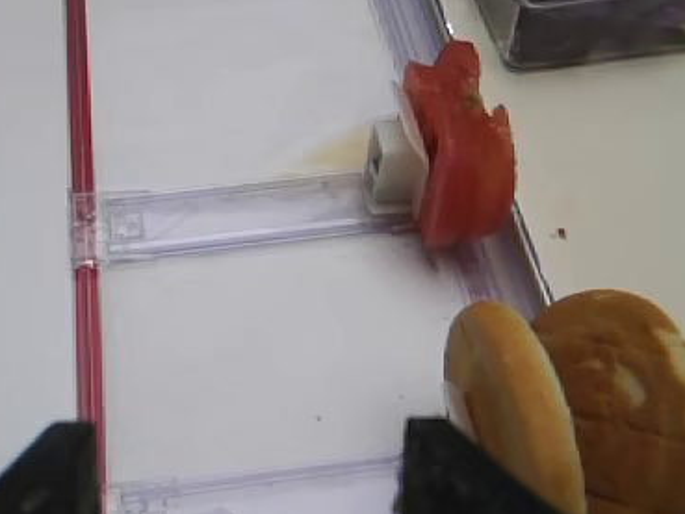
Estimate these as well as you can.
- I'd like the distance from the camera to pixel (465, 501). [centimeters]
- 9.7 cm
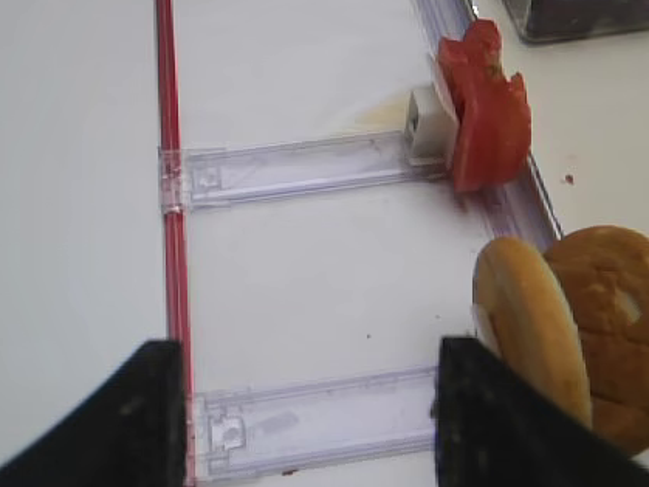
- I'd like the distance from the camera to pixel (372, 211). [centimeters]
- 39.7 cm
